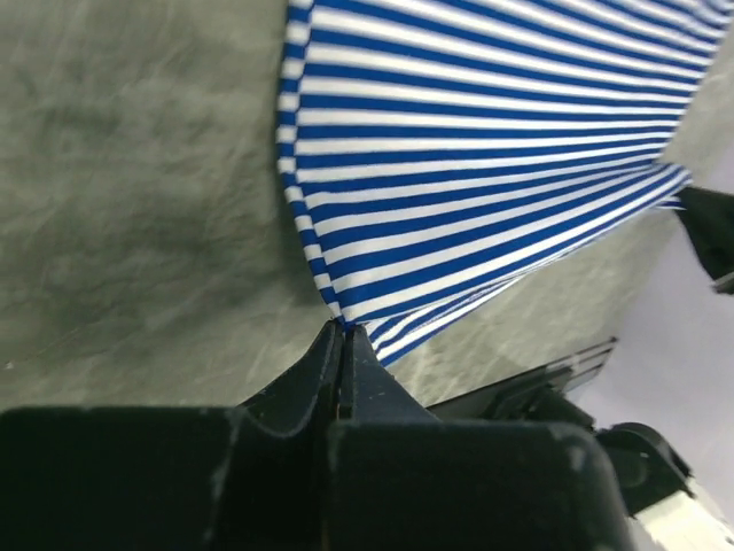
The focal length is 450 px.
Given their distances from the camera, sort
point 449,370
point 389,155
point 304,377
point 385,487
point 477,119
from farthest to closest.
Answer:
1. point 449,370
2. point 477,119
3. point 389,155
4. point 304,377
5. point 385,487

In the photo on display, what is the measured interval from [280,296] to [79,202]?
81 mm

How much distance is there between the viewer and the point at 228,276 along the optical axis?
161 mm

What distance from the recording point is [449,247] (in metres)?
0.199

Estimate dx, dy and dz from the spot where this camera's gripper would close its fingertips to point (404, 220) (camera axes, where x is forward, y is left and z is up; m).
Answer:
(0.038, -0.022, 0.042)

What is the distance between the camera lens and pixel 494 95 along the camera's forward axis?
0.661ft

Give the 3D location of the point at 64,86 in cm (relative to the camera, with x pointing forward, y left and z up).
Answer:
(10.4, 7.0, 4.5)

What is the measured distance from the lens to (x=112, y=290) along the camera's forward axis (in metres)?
0.135

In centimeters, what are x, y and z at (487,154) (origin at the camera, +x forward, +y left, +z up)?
(21.7, -5.9, 6.0)

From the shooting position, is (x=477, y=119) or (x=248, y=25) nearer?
(x=248, y=25)

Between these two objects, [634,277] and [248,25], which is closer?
[248,25]

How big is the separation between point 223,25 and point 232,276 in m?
0.080

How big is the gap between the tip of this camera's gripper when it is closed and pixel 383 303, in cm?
2.6

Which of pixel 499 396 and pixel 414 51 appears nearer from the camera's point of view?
pixel 414 51

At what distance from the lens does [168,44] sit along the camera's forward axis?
0.372 ft

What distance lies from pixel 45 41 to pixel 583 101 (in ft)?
0.849

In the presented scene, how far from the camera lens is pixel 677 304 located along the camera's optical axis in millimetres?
641

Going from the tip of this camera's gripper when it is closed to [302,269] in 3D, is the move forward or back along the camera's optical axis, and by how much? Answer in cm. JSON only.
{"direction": "forward", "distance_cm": 3.4}

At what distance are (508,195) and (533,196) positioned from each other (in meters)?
0.024

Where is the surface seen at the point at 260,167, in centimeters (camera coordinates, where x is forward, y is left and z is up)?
(14.8, 3.4, 3.7)

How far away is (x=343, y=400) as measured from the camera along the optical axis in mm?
84

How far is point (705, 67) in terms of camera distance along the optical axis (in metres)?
0.364

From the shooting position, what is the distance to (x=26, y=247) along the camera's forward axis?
115 millimetres

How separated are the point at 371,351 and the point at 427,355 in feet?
0.604

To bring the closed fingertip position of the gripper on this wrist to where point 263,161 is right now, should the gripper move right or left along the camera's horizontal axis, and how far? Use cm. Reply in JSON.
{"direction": "left", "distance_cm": 2.8}

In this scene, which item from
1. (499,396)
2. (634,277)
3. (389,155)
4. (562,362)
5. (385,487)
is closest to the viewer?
(385,487)

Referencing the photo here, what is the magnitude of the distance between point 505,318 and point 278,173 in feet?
0.827
